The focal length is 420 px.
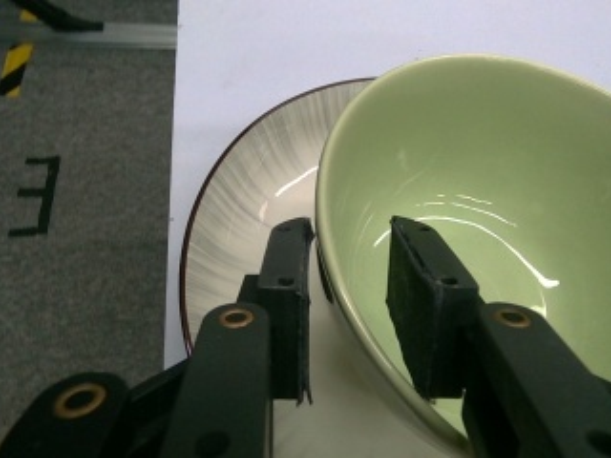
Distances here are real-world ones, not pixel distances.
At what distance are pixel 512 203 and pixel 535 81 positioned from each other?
52mm

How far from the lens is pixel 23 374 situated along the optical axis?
2.179ft

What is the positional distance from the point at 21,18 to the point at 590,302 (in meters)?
1.36

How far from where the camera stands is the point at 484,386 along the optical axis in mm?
67

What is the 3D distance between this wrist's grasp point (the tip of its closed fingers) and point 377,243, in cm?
4.2

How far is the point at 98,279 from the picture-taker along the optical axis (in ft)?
2.47

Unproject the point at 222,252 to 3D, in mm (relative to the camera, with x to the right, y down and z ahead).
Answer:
(-29, 8, 146)

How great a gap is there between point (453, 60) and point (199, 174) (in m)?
0.11

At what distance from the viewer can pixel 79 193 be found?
0.83 meters

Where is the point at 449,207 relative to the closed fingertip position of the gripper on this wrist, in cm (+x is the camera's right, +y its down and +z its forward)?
(4.7, -1.6, 5.0)

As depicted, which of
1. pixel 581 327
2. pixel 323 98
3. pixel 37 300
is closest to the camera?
pixel 581 327

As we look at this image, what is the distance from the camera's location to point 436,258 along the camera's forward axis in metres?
0.08

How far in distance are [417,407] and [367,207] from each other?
0.254 ft

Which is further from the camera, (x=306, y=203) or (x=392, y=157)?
(x=306, y=203)

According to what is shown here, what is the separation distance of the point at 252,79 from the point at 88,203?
73.2 cm

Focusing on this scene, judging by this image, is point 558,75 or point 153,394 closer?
point 153,394

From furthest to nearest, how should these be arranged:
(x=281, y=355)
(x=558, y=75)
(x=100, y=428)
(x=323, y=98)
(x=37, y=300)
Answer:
(x=37, y=300), (x=323, y=98), (x=558, y=75), (x=281, y=355), (x=100, y=428)

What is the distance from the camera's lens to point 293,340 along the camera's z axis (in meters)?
0.07

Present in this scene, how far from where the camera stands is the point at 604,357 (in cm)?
12.9

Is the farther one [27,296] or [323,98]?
[27,296]

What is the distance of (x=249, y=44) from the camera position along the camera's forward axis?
0.23m

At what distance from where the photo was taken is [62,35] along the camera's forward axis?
1.04 meters

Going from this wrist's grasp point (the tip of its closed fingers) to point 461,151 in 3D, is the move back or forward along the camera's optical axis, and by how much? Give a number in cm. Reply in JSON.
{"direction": "forward", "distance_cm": 3.5}

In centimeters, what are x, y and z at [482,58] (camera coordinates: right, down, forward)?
(5.1, -4.9, 11.8)

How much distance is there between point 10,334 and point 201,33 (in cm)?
69.6

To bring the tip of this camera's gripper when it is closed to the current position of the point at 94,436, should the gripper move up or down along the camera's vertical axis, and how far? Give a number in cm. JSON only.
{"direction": "down", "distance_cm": 1.8}

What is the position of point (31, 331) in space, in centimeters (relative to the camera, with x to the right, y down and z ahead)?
(-46.3, 17.3, 69.8)
